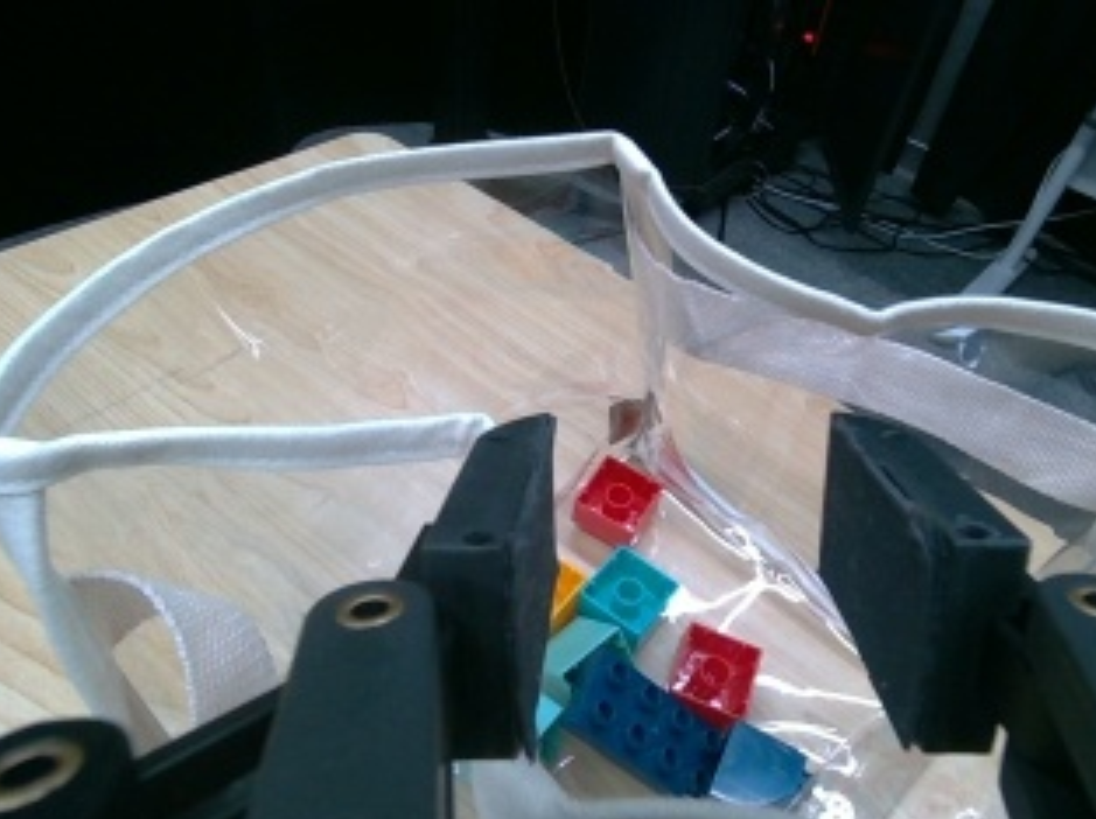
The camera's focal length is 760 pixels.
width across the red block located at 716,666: 1.2in
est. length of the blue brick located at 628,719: 2.4in
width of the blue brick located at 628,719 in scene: 1.1in
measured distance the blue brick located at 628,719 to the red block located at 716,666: 1.7in
